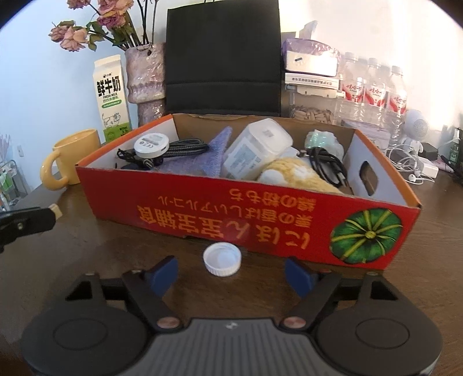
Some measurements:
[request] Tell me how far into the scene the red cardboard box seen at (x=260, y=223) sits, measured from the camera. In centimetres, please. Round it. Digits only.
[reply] 16
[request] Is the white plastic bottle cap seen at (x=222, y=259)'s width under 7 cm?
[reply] yes
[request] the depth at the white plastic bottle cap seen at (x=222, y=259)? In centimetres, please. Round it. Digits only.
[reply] 17
